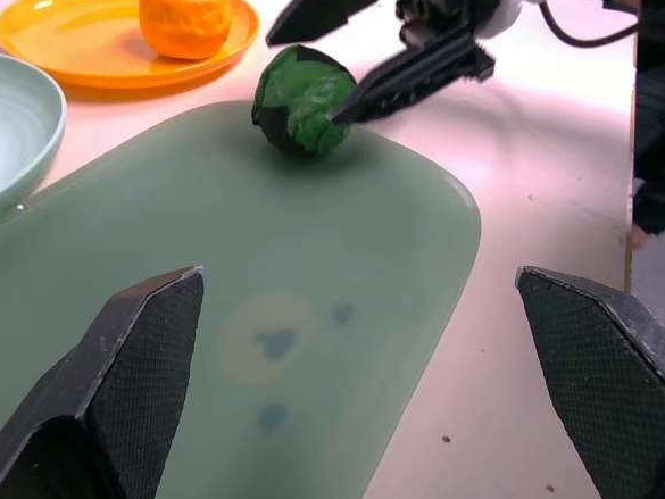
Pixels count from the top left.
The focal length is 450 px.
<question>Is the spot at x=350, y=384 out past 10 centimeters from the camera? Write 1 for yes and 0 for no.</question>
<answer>1</answer>
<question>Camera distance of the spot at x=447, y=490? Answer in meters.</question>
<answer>0.155 meters</answer>
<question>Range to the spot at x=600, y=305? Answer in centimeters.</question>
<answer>7.4 centimeters</answer>
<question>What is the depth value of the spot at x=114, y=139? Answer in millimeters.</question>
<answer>276 millimeters</answer>
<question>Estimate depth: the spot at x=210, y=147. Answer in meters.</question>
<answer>0.273 meters</answer>
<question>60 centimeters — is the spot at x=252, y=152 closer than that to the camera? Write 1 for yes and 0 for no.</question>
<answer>1</answer>
